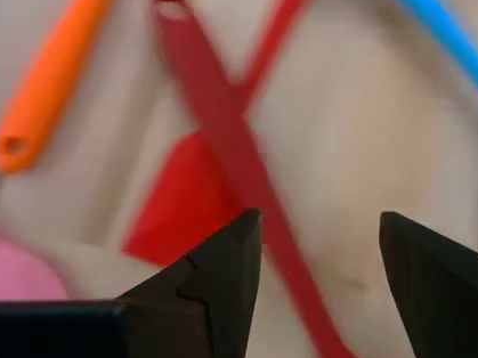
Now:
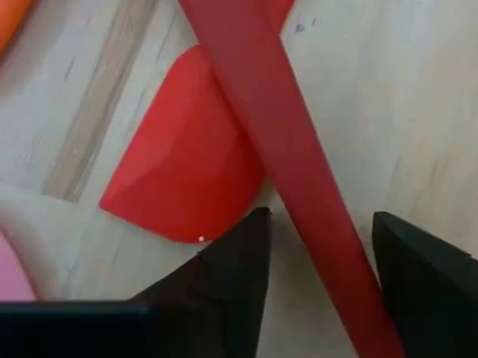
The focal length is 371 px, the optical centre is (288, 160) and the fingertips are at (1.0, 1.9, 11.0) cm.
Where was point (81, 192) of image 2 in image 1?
[107, 240]
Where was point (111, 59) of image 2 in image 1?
[125, 147]
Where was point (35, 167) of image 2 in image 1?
[74, 227]
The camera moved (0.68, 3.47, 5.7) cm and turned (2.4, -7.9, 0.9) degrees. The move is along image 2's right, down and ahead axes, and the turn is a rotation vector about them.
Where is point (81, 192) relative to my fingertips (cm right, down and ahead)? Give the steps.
Match in image 1: (107, 240)
Lens distortion: small
Corrected for the turn = (107, 240) rotated by (-2.4, 7.9, -0.9) degrees = (167, 254)
Disparity in x = 167 - 81 = 86 px
Pixels from centre = 167 - 288 = -121 px
Depth = (focal length · move right - pixels from centre · move ahead) / disparity = (371 · 0.68 - (-121) · 5.7) / 86 = (252.28 - (-689.7)) / 86 = 941.98 / 86 = 11.0 cm
Right of the camera = (x - centre x) · depth / focal length = (81 - 288) · 11.0 / 371 = -6.1 cm
Down from the camera = (y - centre y) · depth / focal length = (192 - 160) · 11.0 / 371 = 0.9 cm
From the fingertips = (right, down, depth) - fingertips = (-6.1, 0.9, 11.0) - (1.0, 1.9, 11.0) = (-7.1, -1.0, 0.0) cm
Is that point where the fingertips would close? no
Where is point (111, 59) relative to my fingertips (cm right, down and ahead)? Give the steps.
Match in image 1: (125, 147)
Lens distortion: small
Corrected for the turn = (125, 147) rotated by (-2.4, 7.9, -0.9) degrees = (183, 165)
Disparity in y = 165 - 59 = 106 px
Pixels from centre = 165 - 160 = 5 px
Depth = (focal length · move down - pixels from centre · move ahead) / disparity = (371 · 3.47 - 5 · 5.7) / 106 = (1287.37 - 28.5) / 106 = 1258.87 / 106 = 11.9 cm
Right of the camera = (x - centre x) · depth / focal length = (111 - 288) · 11.9 / 371 = -5.7 cm
Down from the camera = (y - centre y) · depth / focal length = (59 - 160) · 11.9 / 371 = -3.2 cm
From the fingertips = (right, down, depth) - fingertips = (-5.7, -3.2, 11.9) - (1.0, 1.9, 11.0) = (-6.7, -5.1, 0.9) cm
Is that point where the fingertips would close? no
